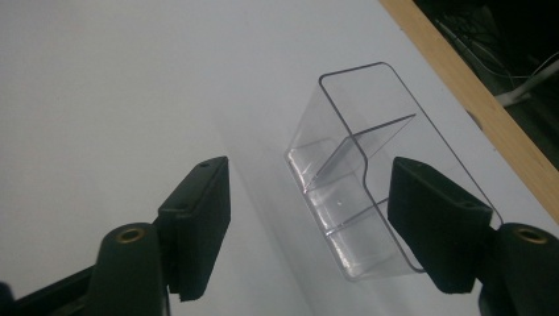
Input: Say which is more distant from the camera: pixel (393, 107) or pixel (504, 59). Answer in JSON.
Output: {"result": "pixel (504, 59)"}
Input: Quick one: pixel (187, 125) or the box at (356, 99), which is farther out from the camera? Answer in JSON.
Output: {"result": "pixel (187, 125)"}
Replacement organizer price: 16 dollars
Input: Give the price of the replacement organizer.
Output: The replacement organizer costs 16 dollars.
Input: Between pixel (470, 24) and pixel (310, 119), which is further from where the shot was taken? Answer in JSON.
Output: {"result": "pixel (470, 24)"}
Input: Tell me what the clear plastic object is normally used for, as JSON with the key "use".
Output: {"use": "holding and organizing small items"}
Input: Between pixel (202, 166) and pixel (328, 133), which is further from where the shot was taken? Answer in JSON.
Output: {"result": "pixel (328, 133)"}
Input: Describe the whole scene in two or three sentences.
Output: A clear plastic container with dividers sits on a pale, flat surface with a wood-colored edge. Two dark gripper fingers reach in from the bottom of the view, one on each side. The area beyond the edge is dark, with a light-colored cable or tube visible.
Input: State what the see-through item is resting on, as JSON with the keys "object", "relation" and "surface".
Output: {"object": "clear plastic container", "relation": "on", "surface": "pale tabletop"}
